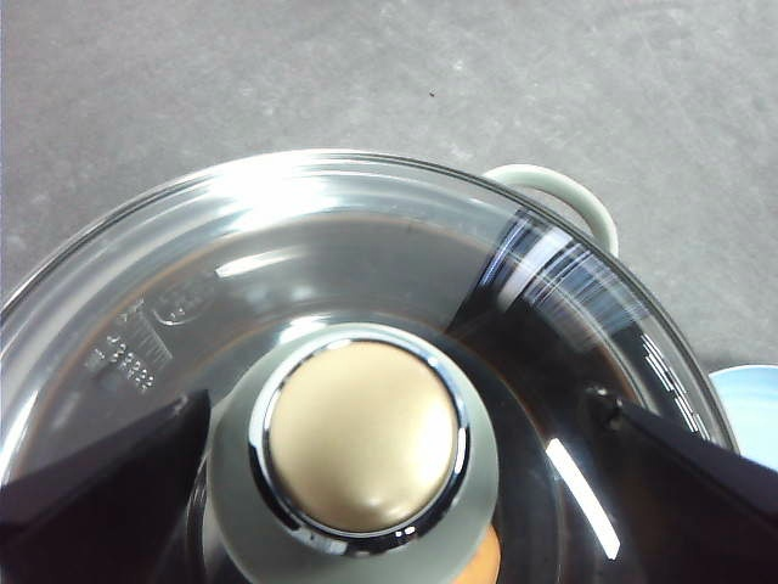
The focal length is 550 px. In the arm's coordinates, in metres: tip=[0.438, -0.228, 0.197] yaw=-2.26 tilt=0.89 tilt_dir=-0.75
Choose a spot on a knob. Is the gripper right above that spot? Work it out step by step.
Knob: pixel (366, 444)
Going straight down, the gripper lands at: (397, 404)
Offset right in the image ≈ -0.007 m
Offset up in the image ≈ -0.014 m
Image right, in the arm's axes = (cos(yaw), sin(yaw)) = (cos(-2.26), sin(-2.26)) = (-0.636, -0.772)
Image up, in the arm's axes = (-sin(yaw), cos(yaw)) = (0.772, -0.636)
Move = offset right * image right + offset up * image up = -0.007 * (-0.636, -0.772) + (-0.014) * (0.772, -0.636) = (-0.006, 0.014) m
New position = tip + move = (0.438, -0.228) + (-0.006, 0.014) = (0.432, -0.214) m
Distance to move = sqrt((-0.006)^2 + 0.014^2) = 0.015 m
Lined up (within 0.02 m)? 0.015 < 0.02, so yes
